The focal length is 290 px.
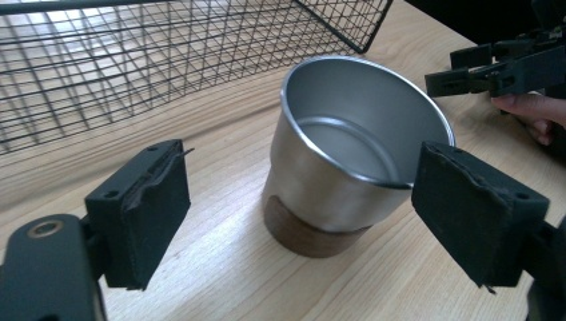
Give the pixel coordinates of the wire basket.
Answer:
[167, 54]

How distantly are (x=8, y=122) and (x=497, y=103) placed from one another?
37.9 centimetres

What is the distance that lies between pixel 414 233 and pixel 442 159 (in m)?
0.124

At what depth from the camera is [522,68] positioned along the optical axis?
0.778 ft

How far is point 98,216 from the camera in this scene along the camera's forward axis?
0.066 metres

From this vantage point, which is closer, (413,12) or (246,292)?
(246,292)

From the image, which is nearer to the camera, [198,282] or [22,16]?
[198,282]

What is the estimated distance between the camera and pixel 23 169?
162mm

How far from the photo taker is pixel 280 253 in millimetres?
165

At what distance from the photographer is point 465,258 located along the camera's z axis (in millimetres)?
78

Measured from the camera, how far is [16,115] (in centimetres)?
18.1

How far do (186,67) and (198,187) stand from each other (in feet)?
0.370

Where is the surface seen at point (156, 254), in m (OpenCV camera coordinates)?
(-0.035, 0.026, 0.081)

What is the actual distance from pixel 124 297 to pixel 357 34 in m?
0.356

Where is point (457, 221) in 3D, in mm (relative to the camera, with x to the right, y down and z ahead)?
(49, 17, 80)

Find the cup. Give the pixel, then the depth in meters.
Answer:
(347,154), 0.165 meters

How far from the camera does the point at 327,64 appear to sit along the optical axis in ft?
0.491

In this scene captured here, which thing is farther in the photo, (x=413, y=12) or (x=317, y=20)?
(x=413, y=12)

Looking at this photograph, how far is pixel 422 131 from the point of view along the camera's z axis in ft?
0.483
